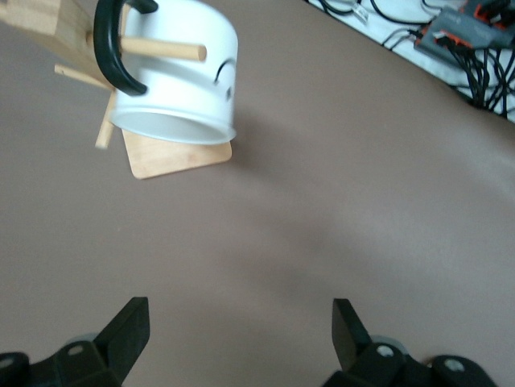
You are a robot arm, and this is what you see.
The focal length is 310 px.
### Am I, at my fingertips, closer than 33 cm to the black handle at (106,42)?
yep

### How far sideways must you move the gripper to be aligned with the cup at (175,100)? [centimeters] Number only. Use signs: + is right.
-4.4

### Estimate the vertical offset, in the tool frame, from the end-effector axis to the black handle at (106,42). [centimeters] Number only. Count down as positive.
-14.7

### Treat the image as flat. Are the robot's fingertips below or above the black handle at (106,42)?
below

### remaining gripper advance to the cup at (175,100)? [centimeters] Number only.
4.8

